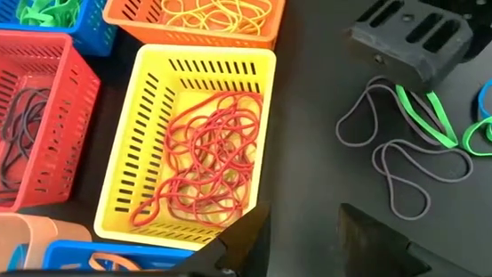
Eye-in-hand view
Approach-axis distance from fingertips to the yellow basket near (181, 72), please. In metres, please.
About 0.169 metres
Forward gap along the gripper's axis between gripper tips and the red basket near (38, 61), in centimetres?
About 19.7 centimetres
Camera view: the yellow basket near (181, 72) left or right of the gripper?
Left
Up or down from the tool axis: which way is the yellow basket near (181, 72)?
Up
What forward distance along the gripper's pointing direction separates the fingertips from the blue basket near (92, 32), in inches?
About 7.5 inches
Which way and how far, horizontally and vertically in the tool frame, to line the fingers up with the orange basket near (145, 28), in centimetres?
Left 12.3 centimetres; up 8.0 centimetres
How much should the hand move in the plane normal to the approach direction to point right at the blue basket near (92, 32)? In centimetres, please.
Left 18.3 centimetres; up 7.9 centimetres
